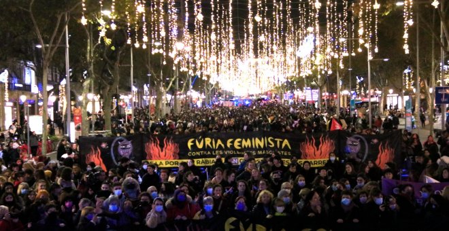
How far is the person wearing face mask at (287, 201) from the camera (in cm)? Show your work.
Opposite edges: (283, 189), (290, 213)
Physical size ≈ 41.1 cm
Size in pixels = √((290 − 283)² + (213 − 189)²) = 25 px
Focal length ≈ 590 px
Distance = focal length × physical size / size in pixels = 590 × 41.1 / 25 = 970.0 cm
